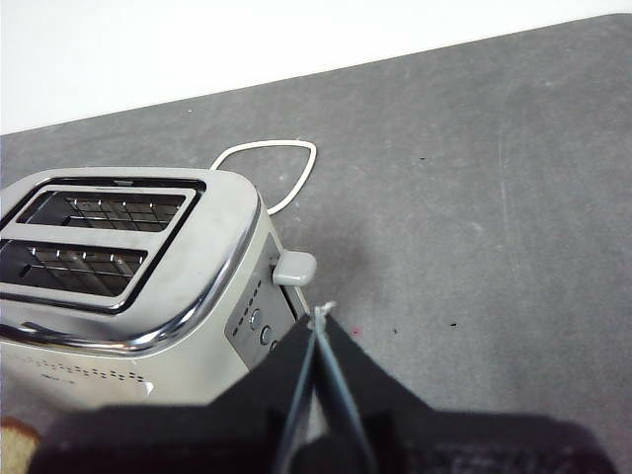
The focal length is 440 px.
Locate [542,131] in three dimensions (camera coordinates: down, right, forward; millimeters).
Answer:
(-127, 267, 546)

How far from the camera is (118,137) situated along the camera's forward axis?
2.508 ft

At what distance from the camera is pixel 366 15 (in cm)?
70.1

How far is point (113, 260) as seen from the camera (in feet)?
1.01

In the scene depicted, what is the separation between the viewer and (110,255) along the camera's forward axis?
30.3 cm

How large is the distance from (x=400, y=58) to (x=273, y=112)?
23.1 centimetres

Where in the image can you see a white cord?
[312, 162]

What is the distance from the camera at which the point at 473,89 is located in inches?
25.08

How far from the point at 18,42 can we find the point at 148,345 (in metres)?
0.75

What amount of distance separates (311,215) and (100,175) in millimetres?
246

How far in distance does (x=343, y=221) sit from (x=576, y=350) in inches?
10.36

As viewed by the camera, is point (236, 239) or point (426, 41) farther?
point (426, 41)

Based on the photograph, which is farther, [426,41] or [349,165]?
[426,41]

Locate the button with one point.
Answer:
(256, 319)

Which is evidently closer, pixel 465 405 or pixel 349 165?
pixel 465 405

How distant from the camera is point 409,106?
645 millimetres

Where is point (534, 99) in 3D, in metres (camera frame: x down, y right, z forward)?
(-0.181, 0.279, 0.592)

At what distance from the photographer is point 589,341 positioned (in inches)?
14.46

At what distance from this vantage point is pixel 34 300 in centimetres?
28.0

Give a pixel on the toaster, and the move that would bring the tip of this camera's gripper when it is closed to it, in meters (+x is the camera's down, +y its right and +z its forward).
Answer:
(212, 232), offset (-0.028, -0.071, 0.151)
